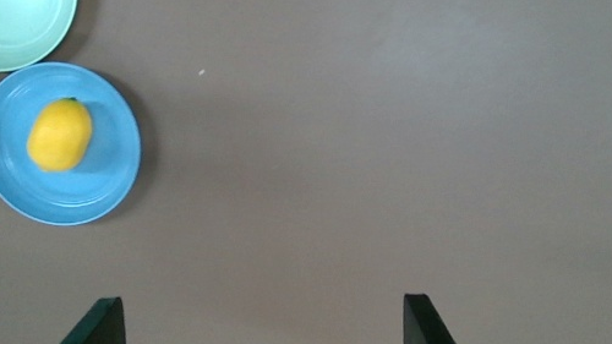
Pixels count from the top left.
Let me know the depth of the blue plate.
A) 14.3 in B) 22.9 in C) 8.9 in
Answer: B
What is the maximum extent of the lemon?
A) 3.4 in B) 1.7 in
Answer: A
The lemon is how far from the camera?
A) 13.8 in B) 20.6 in
Answer: B
